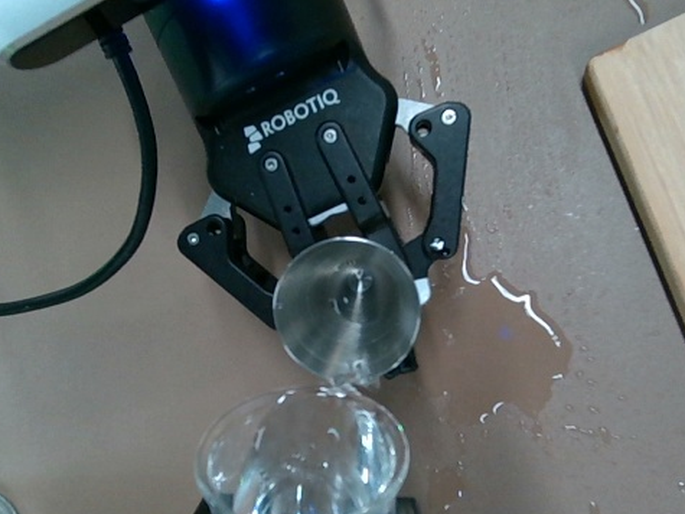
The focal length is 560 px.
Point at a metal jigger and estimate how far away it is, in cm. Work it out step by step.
Location: (343, 301)
Edge pixels: (281, 276), (412, 342)
Apparent size = √((412 - 281)² + (342 - 276)²) = 147 px
Actual size ≈ 4.6 cm
Distance = focal length · actual size / apparent size = 560 · 4.6 / 147 = 17.5 cm
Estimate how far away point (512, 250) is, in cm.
28.4
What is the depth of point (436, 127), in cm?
19.1
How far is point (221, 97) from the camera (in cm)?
18.0
